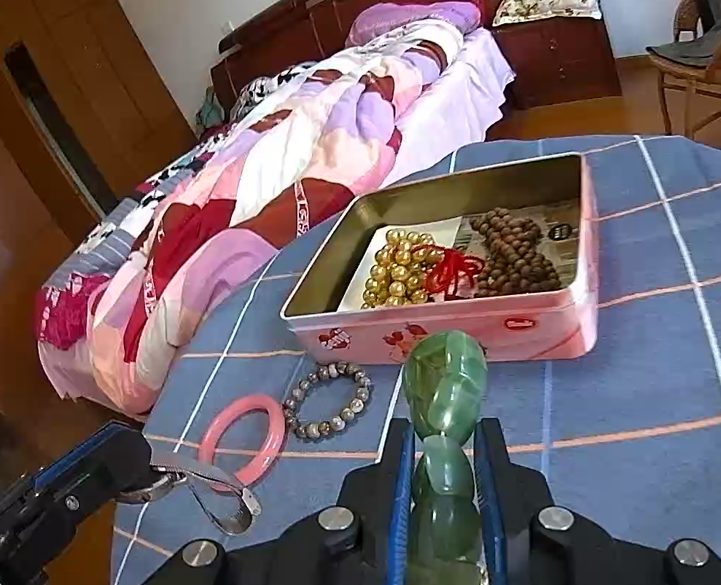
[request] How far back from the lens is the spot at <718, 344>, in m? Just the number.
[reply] 0.170
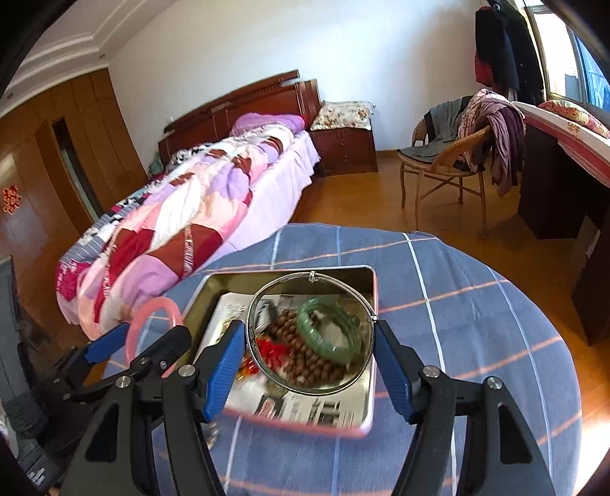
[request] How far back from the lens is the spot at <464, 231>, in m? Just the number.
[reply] 1.085
